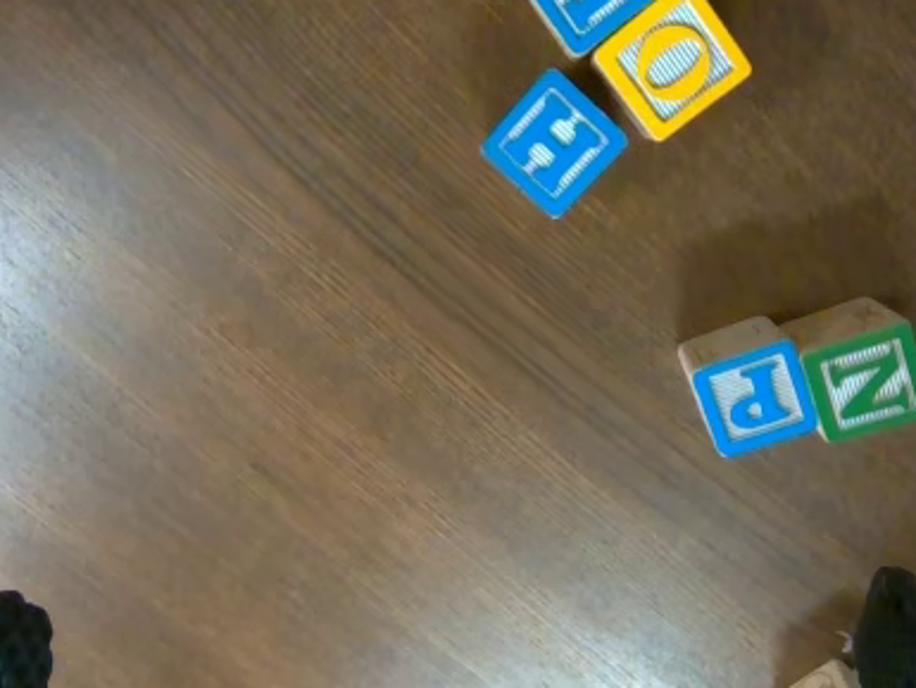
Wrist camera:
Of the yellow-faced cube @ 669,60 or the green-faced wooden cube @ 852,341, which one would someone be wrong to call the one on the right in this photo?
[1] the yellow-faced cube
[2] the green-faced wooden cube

1

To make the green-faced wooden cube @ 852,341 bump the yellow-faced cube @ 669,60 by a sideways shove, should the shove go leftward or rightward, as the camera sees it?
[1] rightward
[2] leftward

2

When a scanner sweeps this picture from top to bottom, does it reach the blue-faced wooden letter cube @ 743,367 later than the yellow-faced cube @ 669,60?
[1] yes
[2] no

1

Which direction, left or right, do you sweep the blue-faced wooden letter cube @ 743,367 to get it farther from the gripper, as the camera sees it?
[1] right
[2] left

1

